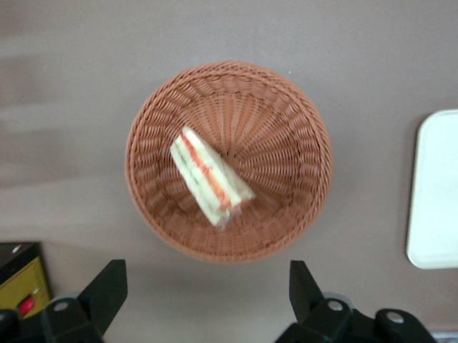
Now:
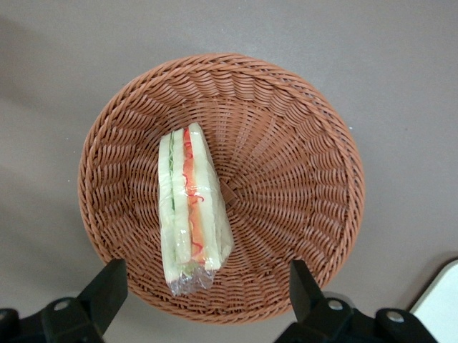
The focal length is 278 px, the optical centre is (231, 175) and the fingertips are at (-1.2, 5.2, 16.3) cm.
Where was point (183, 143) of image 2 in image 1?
[184, 143]
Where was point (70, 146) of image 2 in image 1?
[118, 187]
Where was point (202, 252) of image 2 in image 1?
[225, 197]
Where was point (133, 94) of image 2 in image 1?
[138, 129]
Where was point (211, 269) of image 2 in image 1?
[235, 204]
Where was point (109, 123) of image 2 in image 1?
[133, 155]
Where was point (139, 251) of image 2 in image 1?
[196, 232]
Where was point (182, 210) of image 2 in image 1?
[201, 180]
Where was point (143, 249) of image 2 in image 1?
[197, 230]
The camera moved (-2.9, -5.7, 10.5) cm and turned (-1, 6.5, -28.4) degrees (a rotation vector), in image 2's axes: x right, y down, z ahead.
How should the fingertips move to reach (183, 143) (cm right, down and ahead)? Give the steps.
Match in image 1: (184, 143)
Lens distortion: small
Corrected for the turn = (184, 143) rotated by (1, -6.5, 28.4) degrees = (175, 111)
Disparity in y = 111 − 143 = -32 px
Pixels from centre = 111 − 175 = -64 px
Depth = (focal length × move down − pixels from centre × move ahead) ÷ disparity = (278 × (-5.7) − (-64) × 10.5) ÷ (-32) = (-1584.6 − (-672)) ÷ (-32) = -912.6 ÷ (-32) = 28.5 cm
Right of the camera = (x − centre x) × depth ÷ focal length = (183 − 231) × 28.5 ÷ 278 = -4.9 cm
Down from the camera = (y − centre y) × depth ÷ focal length = (143 − 175) × 28.5 ÷ 278 = -3.3 cm
Offset = (right, down, depth) − fingertips = (-4.9, -3.3, 28.5) − (-1.2, 5.2, 16.3) = (-3.7, -8.5, 12.2) cm
Would the fingertips close on that exact spot? no
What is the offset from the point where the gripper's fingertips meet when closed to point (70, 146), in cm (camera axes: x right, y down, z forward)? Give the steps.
Match in image 1: (118, 187)
Lens distortion: small
Corrected for the turn = (118, 187) rotated by (1, -6.5, 28.4) degrees = (90, 117)
Disparity in y = 117 − 146 = -29 px
Pixels from centre = 117 − 175 = -58 px
Depth = (focal length × move down − pixels from centre × move ahead) ÷ disparity = (278 × (-5.7) − (-58) × 10.5) ÷ (-29) = (-1584.6 − (-609)) ÷ (-29) = -975.6 ÷ (-29) = 33.6 cm
Right of the camera = (x − centre x) × depth ÷ focal length = (70 − 231) × 33.6 ÷ 278 = -19.5 cm
Down from the camera = (y − centre y) × depth ÷ focal length = (146 − 175) × 33.6 ÷ 278 = -3.5 cm
Offset = (right, down, depth) − fingertips = (-19.5, -3.5, 33.6) − (-1.2, 5.2, 16.3) = (-18.3, -8.7, 17.3) cm
Would the fingertips close on that exact spot? no
